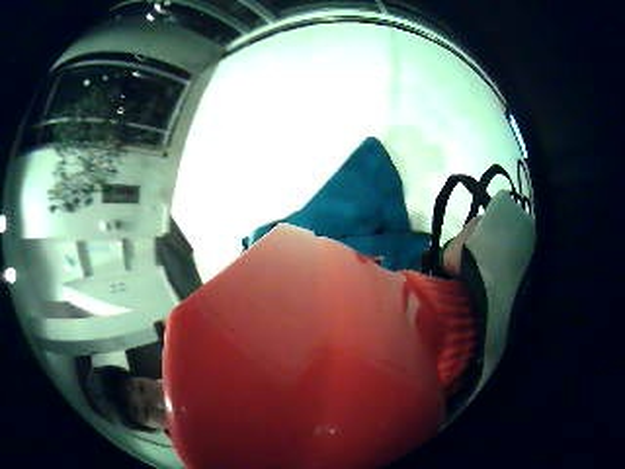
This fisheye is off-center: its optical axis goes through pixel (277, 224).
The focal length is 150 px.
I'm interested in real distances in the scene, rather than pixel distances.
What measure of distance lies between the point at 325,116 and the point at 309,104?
5.2 cm

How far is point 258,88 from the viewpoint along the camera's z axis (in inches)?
13.28

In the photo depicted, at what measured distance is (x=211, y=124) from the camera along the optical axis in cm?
47.2

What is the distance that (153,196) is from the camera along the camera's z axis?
88.98 inches

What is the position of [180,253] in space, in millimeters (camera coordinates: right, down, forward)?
(-1581, 473, 2189)

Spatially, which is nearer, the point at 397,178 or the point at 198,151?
the point at 397,178

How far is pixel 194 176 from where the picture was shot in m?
0.541

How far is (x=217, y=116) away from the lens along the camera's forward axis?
1.482ft

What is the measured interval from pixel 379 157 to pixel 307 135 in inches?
5.70

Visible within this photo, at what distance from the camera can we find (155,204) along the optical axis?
2352 mm

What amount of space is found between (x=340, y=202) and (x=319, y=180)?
74mm

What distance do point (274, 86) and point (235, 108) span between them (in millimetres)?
154

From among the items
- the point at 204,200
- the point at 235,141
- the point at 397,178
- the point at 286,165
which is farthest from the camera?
the point at 204,200

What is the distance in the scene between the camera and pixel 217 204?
44.2cm

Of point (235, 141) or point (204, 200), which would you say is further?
point (204, 200)

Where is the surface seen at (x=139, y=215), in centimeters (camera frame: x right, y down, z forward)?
(-255.0, -15.4, 216.9)

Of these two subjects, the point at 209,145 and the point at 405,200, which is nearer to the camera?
the point at 405,200

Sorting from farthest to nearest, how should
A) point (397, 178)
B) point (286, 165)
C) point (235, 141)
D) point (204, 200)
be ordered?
point (204, 200)
point (235, 141)
point (286, 165)
point (397, 178)

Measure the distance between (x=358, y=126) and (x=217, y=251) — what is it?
47.8 cm

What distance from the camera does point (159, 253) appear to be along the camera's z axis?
8.683ft

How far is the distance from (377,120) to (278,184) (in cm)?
22.3

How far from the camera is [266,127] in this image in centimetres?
32.3

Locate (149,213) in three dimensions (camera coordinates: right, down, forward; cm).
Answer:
(-243.1, -19.6, 232.1)
